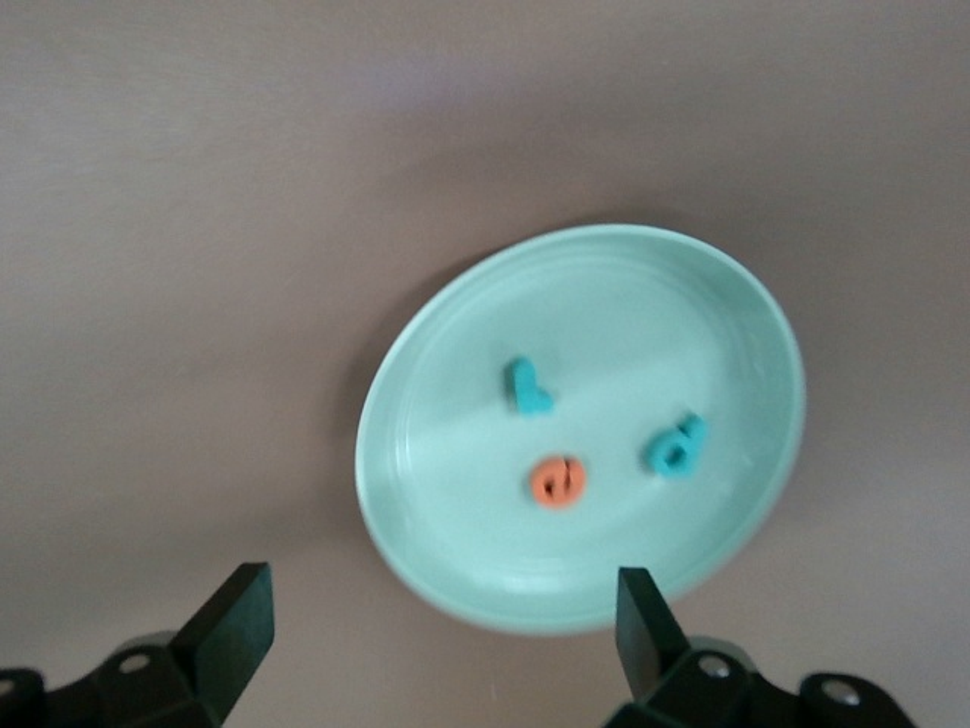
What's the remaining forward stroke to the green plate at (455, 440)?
10.4 centimetres
